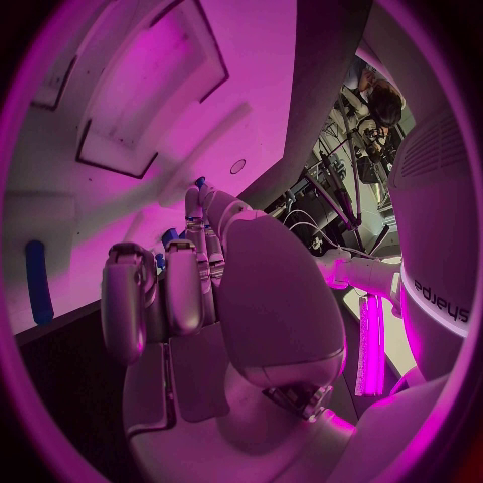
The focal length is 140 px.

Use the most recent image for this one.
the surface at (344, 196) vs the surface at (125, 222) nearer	The surface at (125, 222).
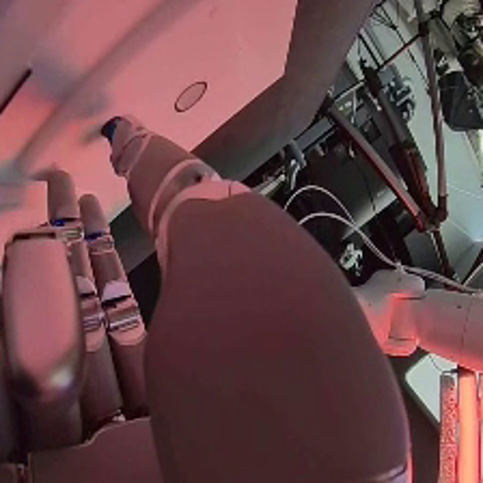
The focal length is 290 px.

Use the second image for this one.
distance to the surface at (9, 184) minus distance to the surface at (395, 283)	-38.4 cm.
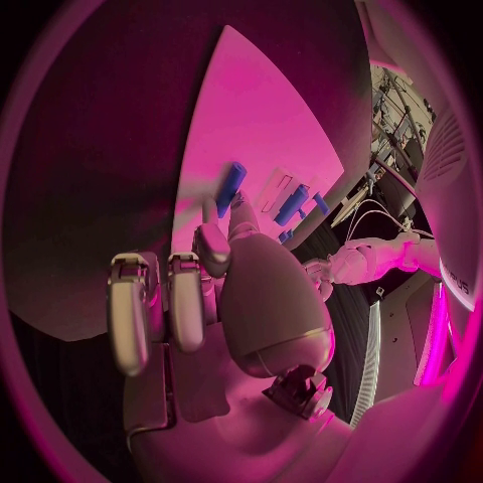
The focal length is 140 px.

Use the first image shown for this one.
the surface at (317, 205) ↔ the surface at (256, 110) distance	149.9 cm.
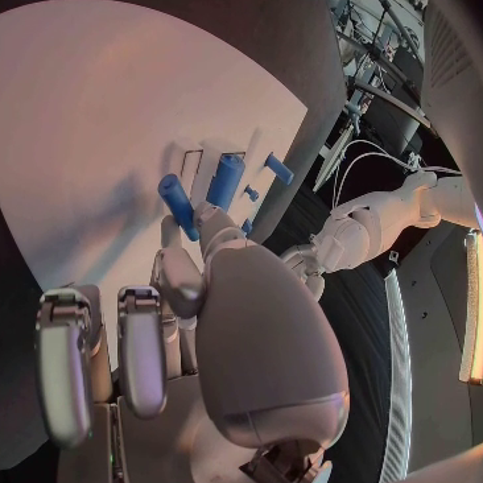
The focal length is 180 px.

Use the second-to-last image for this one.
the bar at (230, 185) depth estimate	12.7 cm.
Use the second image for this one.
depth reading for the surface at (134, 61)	10.5 cm.
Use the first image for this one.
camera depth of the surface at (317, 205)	131.6 cm.
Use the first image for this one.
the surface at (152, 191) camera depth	10.4 cm.
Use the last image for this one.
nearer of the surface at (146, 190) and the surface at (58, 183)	The surface at (58, 183).
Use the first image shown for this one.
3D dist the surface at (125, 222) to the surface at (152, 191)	4.0 cm.
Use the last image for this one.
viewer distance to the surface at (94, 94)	5.7 cm.
